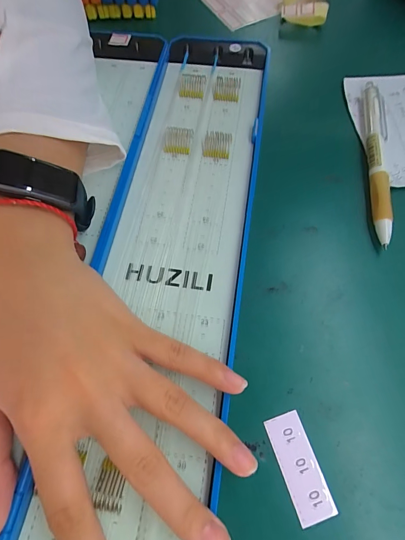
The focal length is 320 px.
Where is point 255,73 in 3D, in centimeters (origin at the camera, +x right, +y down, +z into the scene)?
(4.4, -16.2, 26.7)

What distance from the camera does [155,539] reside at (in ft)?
0.471

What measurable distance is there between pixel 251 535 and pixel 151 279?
0.446 feet

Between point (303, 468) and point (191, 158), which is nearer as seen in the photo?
point (303, 468)

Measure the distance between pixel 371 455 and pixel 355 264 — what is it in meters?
0.106

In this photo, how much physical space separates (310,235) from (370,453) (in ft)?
0.419

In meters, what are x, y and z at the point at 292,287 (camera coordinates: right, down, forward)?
(0.055, 0.011, 0.199)

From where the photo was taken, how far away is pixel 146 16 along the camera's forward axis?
0.312 meters

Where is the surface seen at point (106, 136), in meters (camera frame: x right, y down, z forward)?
(-0.062, -0.085, 0.207)

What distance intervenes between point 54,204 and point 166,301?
8.0 cm

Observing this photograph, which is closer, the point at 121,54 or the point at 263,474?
the point at 263,474

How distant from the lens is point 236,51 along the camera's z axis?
0.271 m

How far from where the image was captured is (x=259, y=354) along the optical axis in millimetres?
178

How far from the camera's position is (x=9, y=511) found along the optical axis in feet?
0.461

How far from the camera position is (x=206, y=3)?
1.050ft

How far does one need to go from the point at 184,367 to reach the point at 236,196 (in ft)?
0.388

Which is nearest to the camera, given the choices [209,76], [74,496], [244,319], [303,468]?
[74,496]

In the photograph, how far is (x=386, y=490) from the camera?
0.503 ft

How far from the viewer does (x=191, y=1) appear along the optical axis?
0.326 m

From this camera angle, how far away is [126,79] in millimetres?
270

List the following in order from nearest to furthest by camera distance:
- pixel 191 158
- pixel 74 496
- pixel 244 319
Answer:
pixel 74 496 → pixel 244 319 → pixel 191 158

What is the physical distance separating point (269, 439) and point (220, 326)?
0.062m

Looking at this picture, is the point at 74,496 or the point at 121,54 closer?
the point at 74,496
